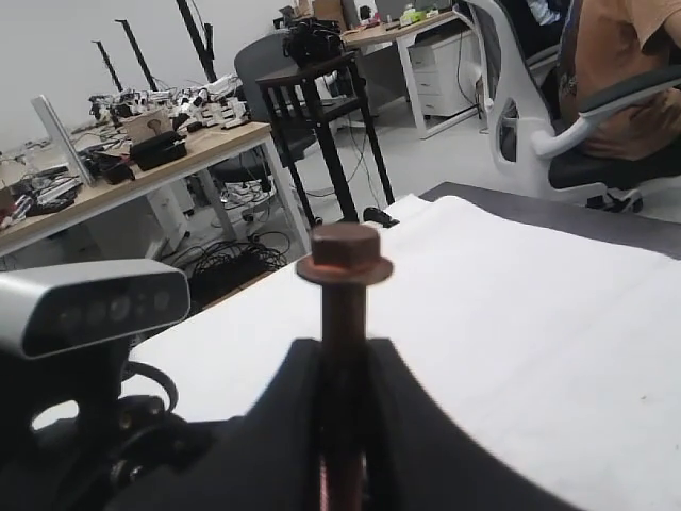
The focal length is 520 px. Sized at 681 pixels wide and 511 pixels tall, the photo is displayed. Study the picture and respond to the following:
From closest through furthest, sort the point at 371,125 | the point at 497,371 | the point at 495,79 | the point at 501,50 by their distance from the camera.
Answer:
the point at 497,371 < the point at 501,50 < the point at 495,79 < the point at 371,125

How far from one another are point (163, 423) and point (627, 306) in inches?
16.86

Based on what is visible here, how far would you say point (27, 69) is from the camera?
3443 mm

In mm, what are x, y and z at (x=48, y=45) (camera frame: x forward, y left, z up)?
(3445, 1923, 1223)

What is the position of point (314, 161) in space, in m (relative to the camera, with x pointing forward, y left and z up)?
(3.551, 0.189, 0.483)

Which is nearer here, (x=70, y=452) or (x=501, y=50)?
(x=70, y=452)

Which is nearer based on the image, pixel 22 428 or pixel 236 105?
pixel 22 428

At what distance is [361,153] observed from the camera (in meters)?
3.234

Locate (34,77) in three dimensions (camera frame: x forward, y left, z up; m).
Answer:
(3.471, 2.028, 1.022)

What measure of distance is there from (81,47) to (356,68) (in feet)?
7.489

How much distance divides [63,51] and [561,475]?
395.7cm

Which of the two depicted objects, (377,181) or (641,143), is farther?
(377,181)

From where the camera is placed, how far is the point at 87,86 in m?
3.598

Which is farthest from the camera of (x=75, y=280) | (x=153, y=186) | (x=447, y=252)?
(x=153, y=186)

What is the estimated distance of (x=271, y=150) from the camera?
2093mm

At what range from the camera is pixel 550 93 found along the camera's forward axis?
5.203 ft

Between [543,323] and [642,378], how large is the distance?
10.0 cm

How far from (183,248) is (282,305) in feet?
8.681

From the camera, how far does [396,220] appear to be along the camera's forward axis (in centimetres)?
76.4

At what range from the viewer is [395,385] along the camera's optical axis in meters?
0.093

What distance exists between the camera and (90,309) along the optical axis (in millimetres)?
177

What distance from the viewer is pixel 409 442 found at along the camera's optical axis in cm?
7.6

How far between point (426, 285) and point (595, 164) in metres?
1.060
